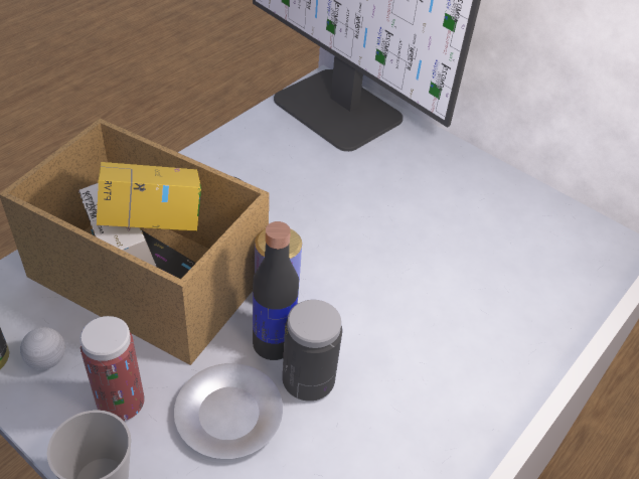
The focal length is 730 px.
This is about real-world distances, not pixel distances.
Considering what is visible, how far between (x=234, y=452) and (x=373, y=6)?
2.470 feet

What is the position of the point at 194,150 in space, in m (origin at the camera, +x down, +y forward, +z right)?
(-0.161, 1.330, -0.226)

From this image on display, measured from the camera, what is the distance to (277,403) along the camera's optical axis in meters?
0.97

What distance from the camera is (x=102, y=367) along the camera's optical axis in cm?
85.3

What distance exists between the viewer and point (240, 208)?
3.476 feet

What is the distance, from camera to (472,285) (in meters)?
1.15

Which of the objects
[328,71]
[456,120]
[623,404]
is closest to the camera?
[456,120]

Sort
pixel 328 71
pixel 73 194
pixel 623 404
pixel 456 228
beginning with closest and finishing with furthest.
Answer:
pixel 73 194, pixel 456 228, pixel 328 71, pixel 623 404

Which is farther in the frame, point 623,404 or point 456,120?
point 623,404

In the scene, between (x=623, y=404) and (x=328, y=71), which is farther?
(x=623, y=404)

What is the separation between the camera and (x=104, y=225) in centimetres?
101.5

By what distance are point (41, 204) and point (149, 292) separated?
0.795ft

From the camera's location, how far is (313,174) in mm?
1307

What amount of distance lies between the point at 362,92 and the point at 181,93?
4.499 ft

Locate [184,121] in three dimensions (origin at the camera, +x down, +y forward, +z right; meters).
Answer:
(-0.414, 2.575, -0.472)

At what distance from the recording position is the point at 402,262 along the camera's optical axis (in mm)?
1175

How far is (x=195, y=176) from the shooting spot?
1.01m

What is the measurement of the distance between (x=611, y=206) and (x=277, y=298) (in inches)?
26.04

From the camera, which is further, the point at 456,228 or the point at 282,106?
the point at 282,106

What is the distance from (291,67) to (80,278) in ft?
6.49

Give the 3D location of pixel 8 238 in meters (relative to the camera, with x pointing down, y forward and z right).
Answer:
(-0.001, 2.142, -0.906)

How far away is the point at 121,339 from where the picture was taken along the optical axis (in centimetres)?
85.4

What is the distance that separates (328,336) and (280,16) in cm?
77.4
